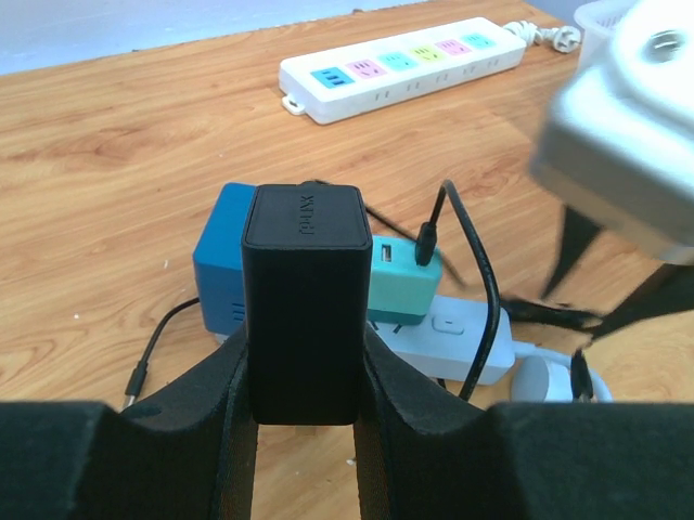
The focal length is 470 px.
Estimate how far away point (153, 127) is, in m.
0.42
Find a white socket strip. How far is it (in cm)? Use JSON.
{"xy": [339, 81], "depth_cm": 44.3}
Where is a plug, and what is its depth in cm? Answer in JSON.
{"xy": [403, 281], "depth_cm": 23.7}
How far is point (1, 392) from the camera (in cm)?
25.0
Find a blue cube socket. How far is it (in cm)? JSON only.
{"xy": [216, 257], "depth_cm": 21.4}
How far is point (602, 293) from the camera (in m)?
0.34
